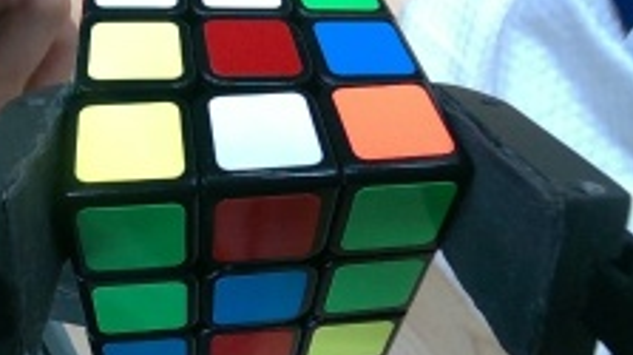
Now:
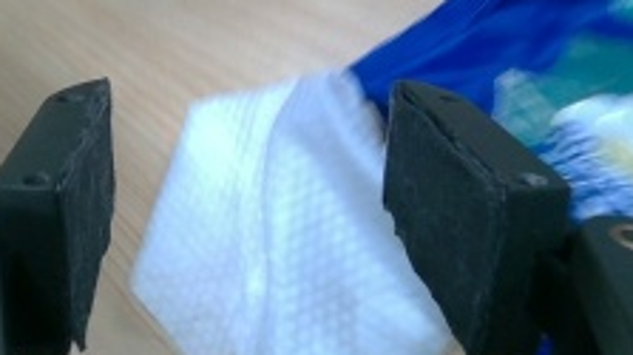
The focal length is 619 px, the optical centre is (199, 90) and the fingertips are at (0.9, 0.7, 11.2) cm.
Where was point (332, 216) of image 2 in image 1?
[567, 104]
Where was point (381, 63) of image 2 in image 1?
out of view
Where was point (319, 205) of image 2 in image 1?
[553, 94]
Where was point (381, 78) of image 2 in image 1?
out of view
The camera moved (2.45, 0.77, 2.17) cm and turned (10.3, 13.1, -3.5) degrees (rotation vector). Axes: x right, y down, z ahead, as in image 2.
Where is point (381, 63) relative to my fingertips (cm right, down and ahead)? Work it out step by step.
In image 1: out of view, so can't triangulate
Depth ≈ 16.8 cm
Right of the camera = (x - centre x) * depth / focal length = (381 - 199) * 16.8 / 619 = 4.9 cm
Down from the camera = (y - centre y) * depth / focal length = (63 - 90) * 16.8 / 619 = -0.7 cm
From the fingertips = (right, down, depth) - fingertips = (4.9, -0.7, 16.8) - (0.9, 0.7, 11.2) = (4.0, -1.4, 5.6) cm
Would the fingertips close on that exact spot? no
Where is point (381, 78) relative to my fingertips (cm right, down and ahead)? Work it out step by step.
In image 1: out of view, so can't triangulate
Depth ≈ 16.4 cm
Right of the camera = (x - centre x) * depth / focal length = (381 - 199) * 16.4 / 619 = 4.8 cm
Down from the camera = (y - centre y) * depth / focal length = (78 - 90) * 16.4 / 619 = -0.3 cm
From the fingertips = (right, down, depth) - fingertips = (4.8, -0.3, 16.4) - (0.9, 0.7, 11.2) = (3.9, -1.0, 5.2) cm
Would the fingertips close on that exact spot? no
